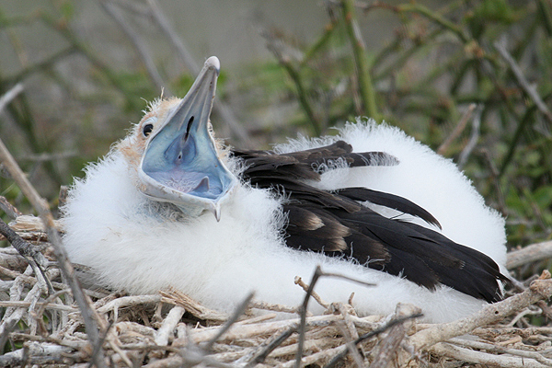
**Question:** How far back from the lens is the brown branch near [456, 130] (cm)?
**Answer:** 79 centimeters

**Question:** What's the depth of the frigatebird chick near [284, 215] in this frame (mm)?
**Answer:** 596 millimeters

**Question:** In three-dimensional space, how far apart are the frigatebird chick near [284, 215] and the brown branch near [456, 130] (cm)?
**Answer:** 26 centimeters

